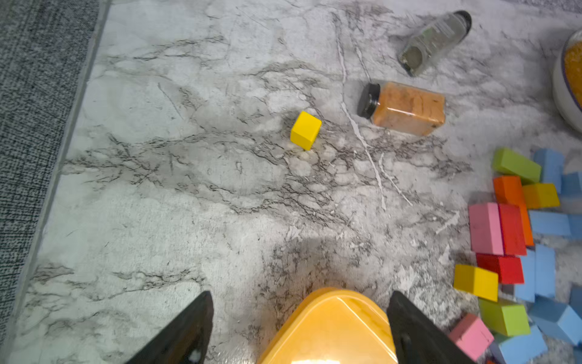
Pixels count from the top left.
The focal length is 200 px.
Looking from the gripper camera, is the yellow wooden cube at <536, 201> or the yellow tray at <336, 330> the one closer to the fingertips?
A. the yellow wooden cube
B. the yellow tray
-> B
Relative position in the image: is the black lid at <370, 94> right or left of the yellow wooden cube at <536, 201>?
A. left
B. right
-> A
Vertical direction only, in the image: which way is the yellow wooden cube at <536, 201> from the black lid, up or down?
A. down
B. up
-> A
